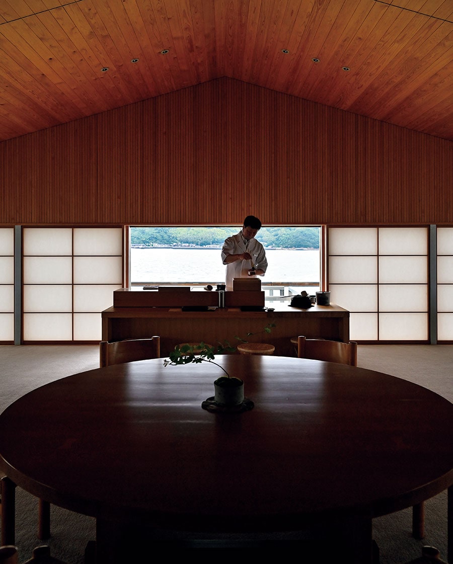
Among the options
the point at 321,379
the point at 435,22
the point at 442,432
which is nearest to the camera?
the point at 442,432

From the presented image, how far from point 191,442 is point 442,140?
6.09 meters

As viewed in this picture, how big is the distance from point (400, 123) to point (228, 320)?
4.03 meters

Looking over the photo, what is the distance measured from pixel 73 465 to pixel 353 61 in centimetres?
487

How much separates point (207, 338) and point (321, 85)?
3.74m

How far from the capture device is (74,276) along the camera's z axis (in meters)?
5.76

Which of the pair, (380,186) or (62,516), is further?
(380,186)

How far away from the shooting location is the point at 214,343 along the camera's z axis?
3703mm

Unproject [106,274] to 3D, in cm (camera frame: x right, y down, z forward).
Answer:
(-176, -11, 576)

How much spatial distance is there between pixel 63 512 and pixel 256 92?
5.55m

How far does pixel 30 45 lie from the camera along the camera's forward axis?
12.4ft

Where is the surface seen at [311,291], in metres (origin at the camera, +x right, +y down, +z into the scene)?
(2.10, 0.22, 9.64)

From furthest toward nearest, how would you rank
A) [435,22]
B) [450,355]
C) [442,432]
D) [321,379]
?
[450,355] → [435,22] → [321,379] → [442,432]

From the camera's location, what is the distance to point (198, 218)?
18.5ft

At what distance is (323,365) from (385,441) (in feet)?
2.63

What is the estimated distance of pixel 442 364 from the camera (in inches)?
181

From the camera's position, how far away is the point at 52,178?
221 inches

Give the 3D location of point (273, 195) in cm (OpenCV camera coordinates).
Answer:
(67, -125, 565)

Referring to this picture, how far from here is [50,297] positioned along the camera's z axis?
18.9 feet

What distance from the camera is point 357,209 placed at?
5.69 meters

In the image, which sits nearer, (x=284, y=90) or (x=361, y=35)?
(x=361, y=35)

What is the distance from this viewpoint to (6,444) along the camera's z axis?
3.49ft
